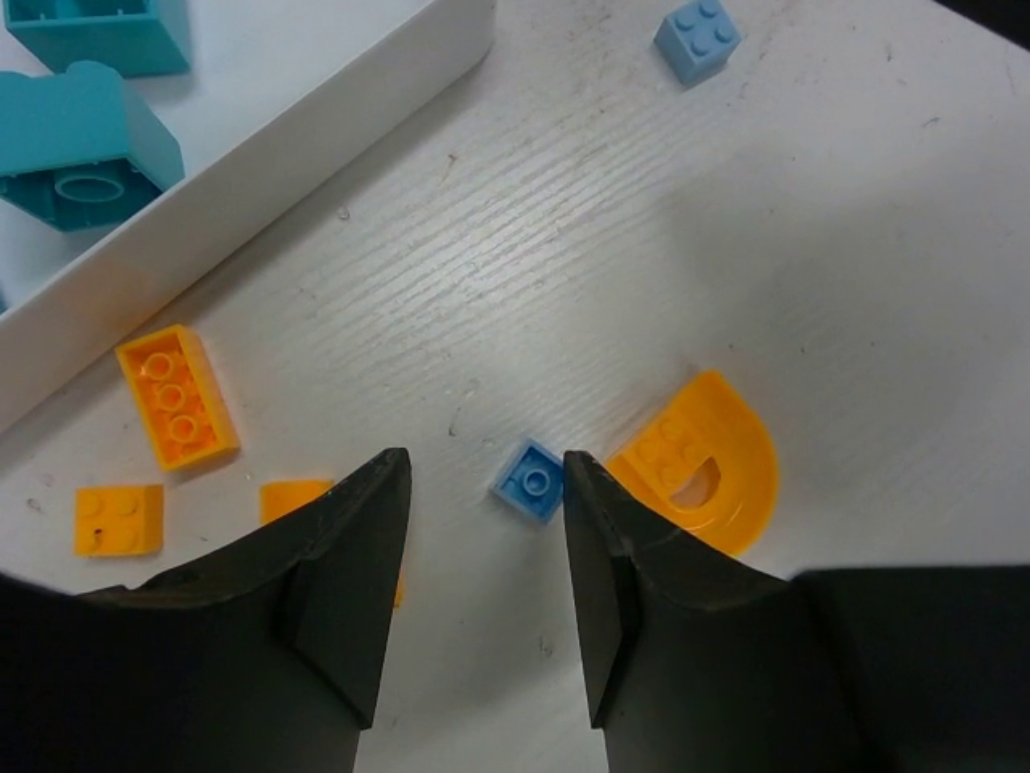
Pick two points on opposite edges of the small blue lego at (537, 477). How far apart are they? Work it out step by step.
Actual size ≈ 1.6 cm
Edge pixels: (518, 507), (553, 455)
Size in pixels = √((553 - 518)² + (507 - 455)²) = 63 px
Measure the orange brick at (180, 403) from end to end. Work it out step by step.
Actual size ≈ 3.2 cm
Edge pixels: (153, 334), (202, 460)
Size in pixels = √((202 - 153)² + (460 - 334)²) = 135 px
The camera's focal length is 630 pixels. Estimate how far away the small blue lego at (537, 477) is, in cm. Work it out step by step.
Depth = focal length · actual size / size in pixels = 630 · 1.6 / 63 = 16.0 cm
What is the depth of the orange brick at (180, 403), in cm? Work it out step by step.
Depth = focal length · actual size / size in pixels = 630 · 3.2 / 135 = 14.9 cm
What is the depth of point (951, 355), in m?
0.180
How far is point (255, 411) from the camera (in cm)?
15.9
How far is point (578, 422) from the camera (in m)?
0.167
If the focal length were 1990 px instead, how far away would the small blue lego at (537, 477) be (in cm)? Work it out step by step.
Depth = focal length · actual size / size in pixels = 1990 · 1.6 / 63 = 50.5 cm
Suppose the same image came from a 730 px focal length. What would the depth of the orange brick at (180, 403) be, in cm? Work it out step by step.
Depth = focal length · actual size / size in pixels = 730 · 3.2 / 135 = 17.3 cm
